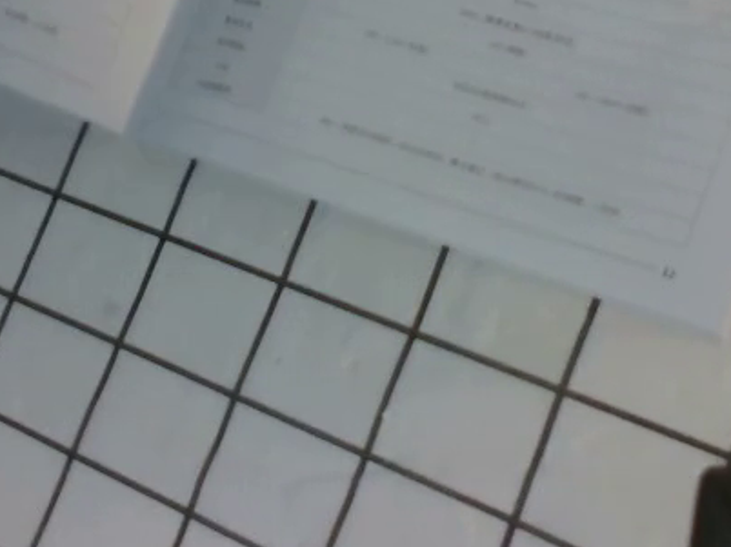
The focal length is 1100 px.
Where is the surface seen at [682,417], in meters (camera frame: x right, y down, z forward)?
(0.091, 0.041, 0.320)

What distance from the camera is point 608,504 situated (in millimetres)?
321

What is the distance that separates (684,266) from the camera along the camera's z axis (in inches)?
12.91

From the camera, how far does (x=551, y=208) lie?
0.34 m

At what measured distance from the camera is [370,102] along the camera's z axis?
1.209ft

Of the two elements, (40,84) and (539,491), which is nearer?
(539,491)

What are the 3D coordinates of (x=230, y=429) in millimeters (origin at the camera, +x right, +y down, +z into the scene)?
(-45, 52, 363)

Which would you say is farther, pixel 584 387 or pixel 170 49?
pixel 170 49

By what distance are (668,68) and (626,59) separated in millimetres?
13

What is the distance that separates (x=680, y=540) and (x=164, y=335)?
0.18 meters

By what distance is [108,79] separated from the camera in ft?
1.30

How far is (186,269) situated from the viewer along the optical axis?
1.246 ft

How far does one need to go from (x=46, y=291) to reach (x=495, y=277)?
0.16 metres

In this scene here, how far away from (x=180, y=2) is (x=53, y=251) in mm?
102

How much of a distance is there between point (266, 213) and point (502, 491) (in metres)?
0.12

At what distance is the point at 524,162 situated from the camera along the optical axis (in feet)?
1.15

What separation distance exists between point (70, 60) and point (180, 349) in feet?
0.37

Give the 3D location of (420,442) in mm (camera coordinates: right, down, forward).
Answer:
(17, 52, 342)

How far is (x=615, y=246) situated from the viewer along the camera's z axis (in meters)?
0.34

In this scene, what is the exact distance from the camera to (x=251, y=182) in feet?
1.24
